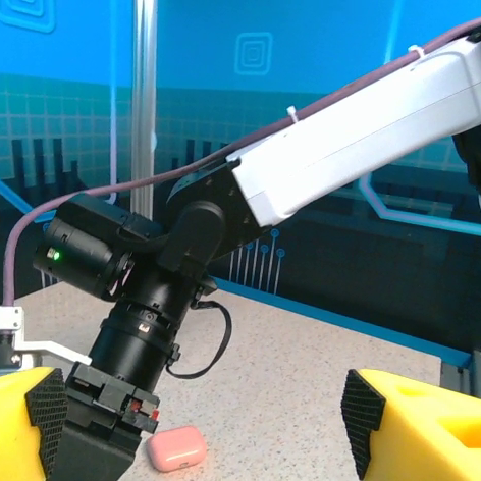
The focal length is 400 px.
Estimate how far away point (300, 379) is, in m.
0.572
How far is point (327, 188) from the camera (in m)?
0.278
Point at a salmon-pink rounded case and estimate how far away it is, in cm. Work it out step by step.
Pixel: (175, 448)
Edges: (149, 455), (205, 441)
Span in pixels = √((205 - 149)² + (455 - 441)²) = 58 px
Physical span ≈ 6.1 cm
Distance from the camera = focal length · physical span / span in pixels = 400 · 6.1 / 58 = 42.1 cm
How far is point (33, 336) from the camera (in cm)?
63.6
